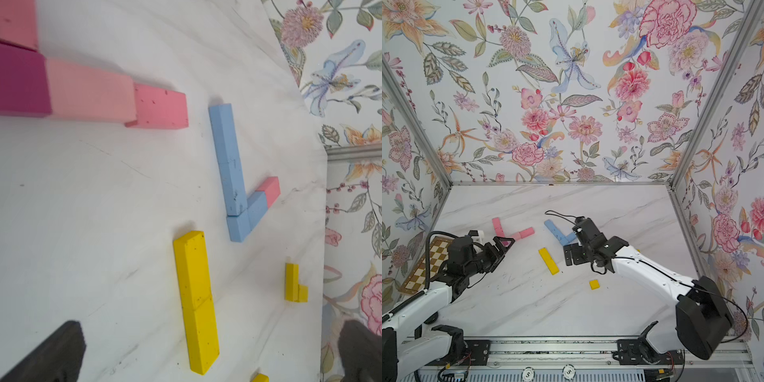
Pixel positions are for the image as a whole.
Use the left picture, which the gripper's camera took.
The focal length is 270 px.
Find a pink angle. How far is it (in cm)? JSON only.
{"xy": [65, 88], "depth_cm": 15.1}
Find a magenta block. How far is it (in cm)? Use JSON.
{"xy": [6, 80], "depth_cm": 12.8}
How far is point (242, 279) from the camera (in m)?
0.35
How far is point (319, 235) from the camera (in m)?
0.71
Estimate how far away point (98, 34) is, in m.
0.19
